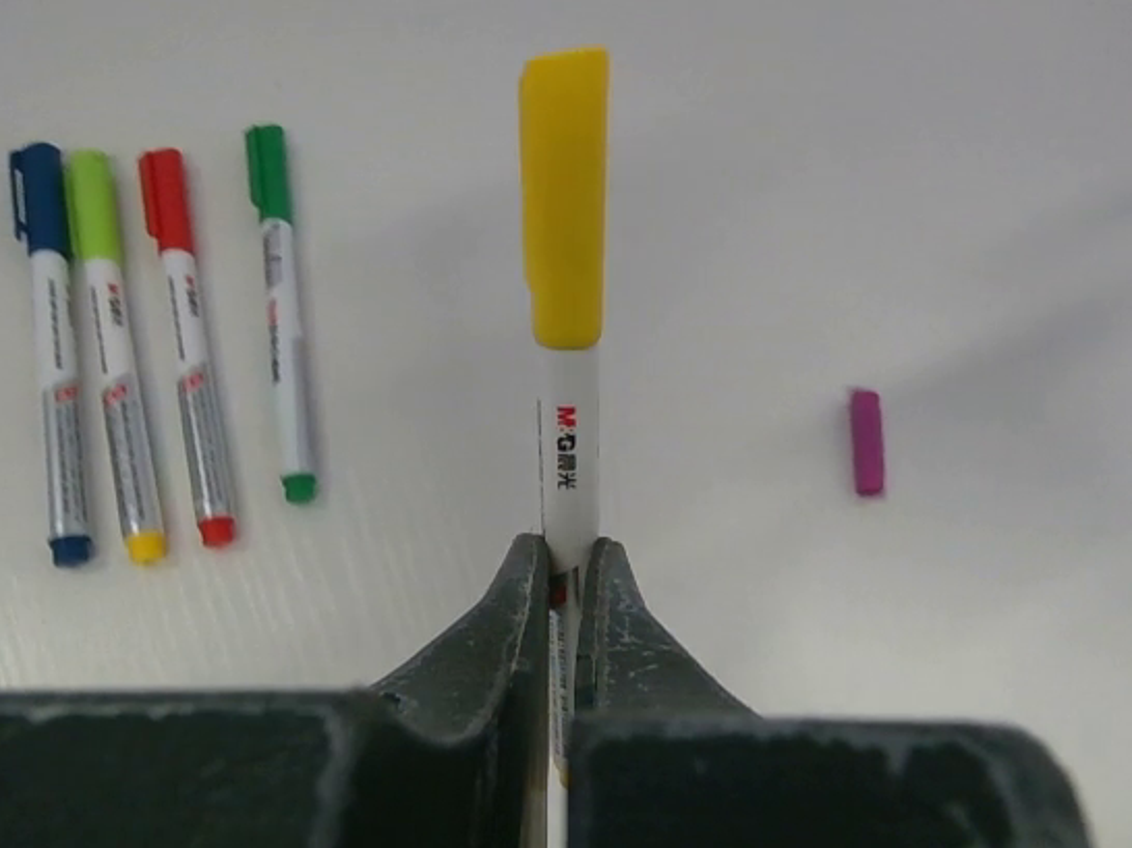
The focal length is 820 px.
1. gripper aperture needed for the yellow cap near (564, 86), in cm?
approximately 1.1 cm
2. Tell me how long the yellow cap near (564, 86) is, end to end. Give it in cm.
approximately 4.1 cm
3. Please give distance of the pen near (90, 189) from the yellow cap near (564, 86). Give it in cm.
approximately 23.0 cm
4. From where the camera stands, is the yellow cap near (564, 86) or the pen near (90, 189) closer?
the yellow cap
